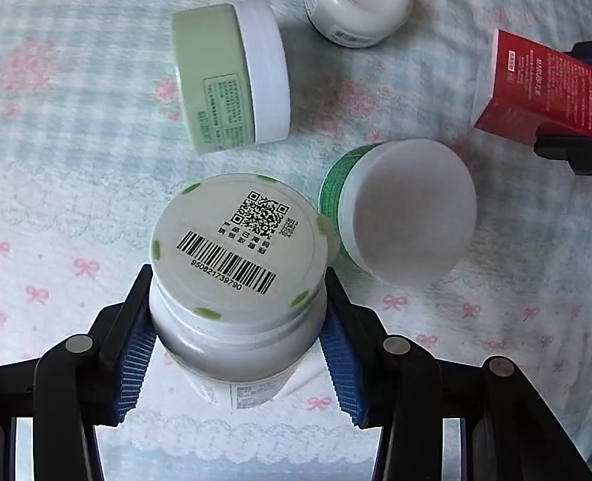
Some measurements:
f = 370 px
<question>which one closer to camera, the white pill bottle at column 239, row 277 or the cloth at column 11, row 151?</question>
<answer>The white pill bottle.</answer>
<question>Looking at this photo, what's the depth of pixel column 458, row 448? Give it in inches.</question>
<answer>Around 10.6 inches.</answer>
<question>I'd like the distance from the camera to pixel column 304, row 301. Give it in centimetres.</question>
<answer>Around 7.2 centimetres.</answer>
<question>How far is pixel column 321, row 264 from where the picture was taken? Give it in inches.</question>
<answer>Around 3.0 inches.</answer>
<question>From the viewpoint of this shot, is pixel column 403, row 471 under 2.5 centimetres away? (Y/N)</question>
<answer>N.</answer>
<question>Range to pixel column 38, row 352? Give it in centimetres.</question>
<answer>Around 19.9 centimetres.</answer>
